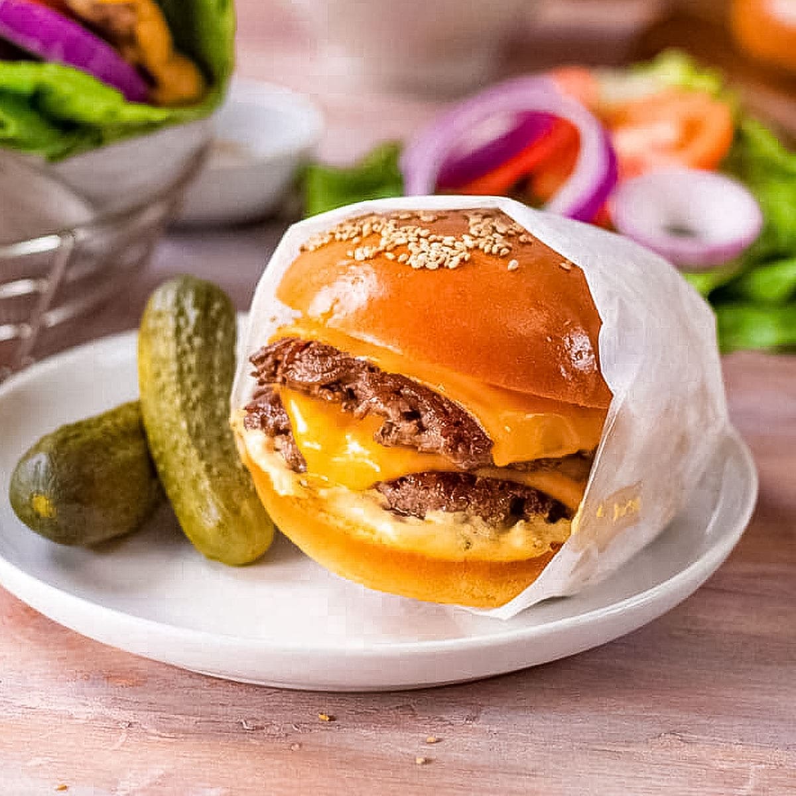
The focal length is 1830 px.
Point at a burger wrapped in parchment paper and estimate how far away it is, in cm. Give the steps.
Position in the image: (474, 399)
Edge pixels: (239, 375), (725, 419)
Apparent size = √((725 − 239)² + (419 − 375)²) = 488 px
Physical size ≈ 13.9 cm
Distance = focal length × physical size ÷ apparent size = 1830 × 13.9 ÷ 488 = 52.1 cm
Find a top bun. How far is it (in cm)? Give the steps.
Position in the image: (456, 299)
Edge pixels: (301, 251), (597, 342)
Apparent size = √((597 − 301)² + (342 − 251)²) = 310 px
Physical size ≈ 8.8 cm
Distance = focal length × physical size ÷ apparent size = 1830 × 8.8 ÷ 310 = 51.9 cm
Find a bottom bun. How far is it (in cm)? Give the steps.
Position in the image: (383, 556)
Edge pixels: (257, 492), (513, 597)
Apparent size = √((513 − 257)² + (597 − 492)²) = 277 px
Physical size ≈ 7.9 cm
Distance = focal length × physical size ÷ apparent size = 1830 × 7.9 ÷ 277 = 52.2 cm
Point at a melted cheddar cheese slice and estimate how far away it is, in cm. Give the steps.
Position in the image: (485, 402)
Edge pixels: (282, 329), (593, 448)
Apparent size = √((593 − 282)² + (448 − 329)²) = 333 px
Physical size ≈ 9.3 cm
Distance = focal length × physical size ÷ apparent size = 1830 × 9.3 ÷ 333 = 51.1 cm
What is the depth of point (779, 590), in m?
0.582
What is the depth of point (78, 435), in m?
0.570
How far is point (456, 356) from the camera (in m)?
0.505
